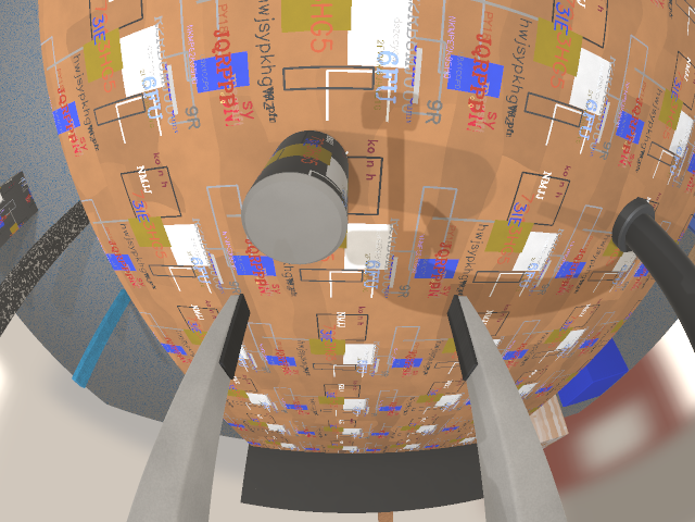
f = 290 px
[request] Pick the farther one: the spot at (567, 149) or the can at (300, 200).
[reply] the spot at (567, 149)
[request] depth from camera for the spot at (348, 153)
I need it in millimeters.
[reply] 269 millimeters
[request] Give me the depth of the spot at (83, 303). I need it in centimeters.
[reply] 179.4 centimeters
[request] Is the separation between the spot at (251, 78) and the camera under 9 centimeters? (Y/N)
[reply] N
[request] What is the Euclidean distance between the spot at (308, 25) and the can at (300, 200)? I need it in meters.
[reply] 0.160 meters
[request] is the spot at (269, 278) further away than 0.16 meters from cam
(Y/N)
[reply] Y
